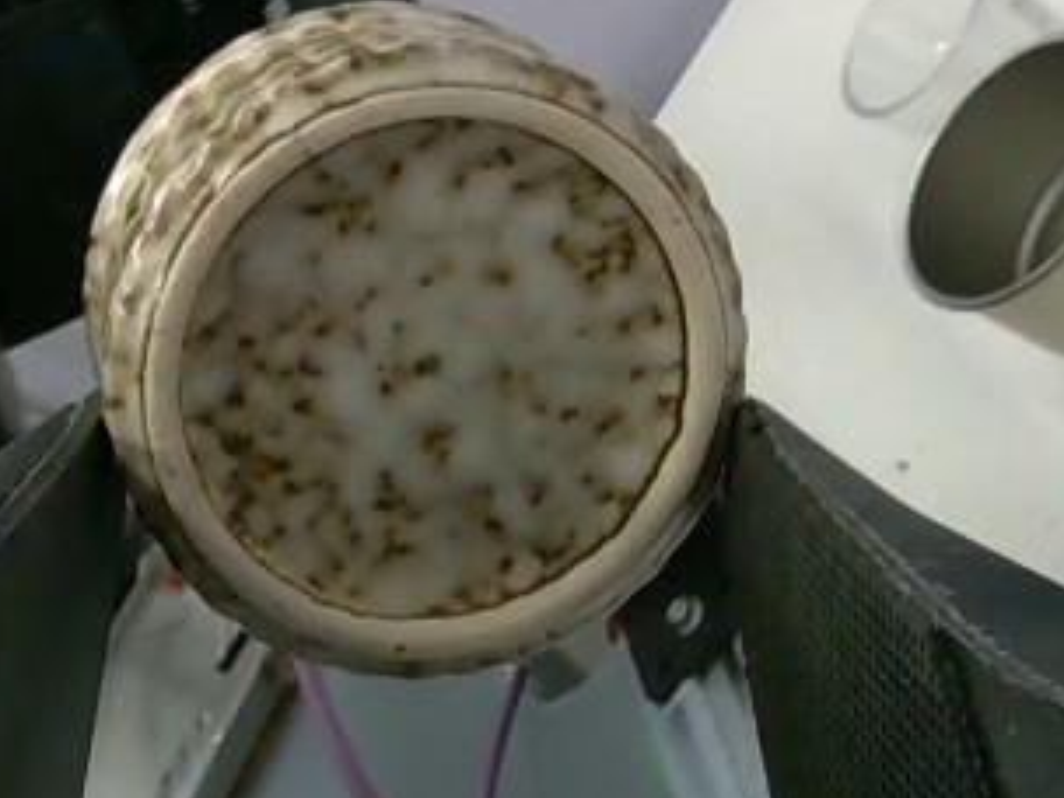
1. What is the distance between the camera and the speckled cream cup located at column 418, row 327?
Around 0.134m
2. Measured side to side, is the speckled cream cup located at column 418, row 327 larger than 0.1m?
No
